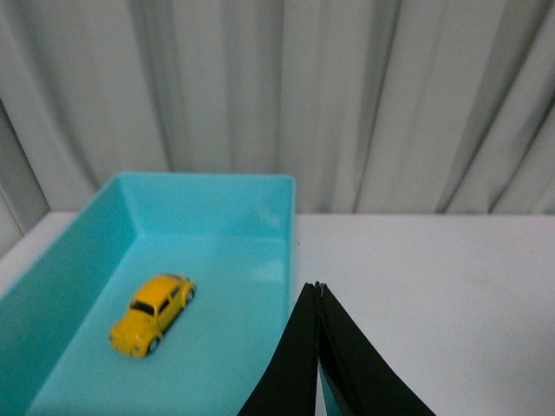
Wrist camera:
Need the car's length. [centimeters]
9.8 centimeters
will need to grip the car, how wide is it
[centimeters]
4.8 centimeters
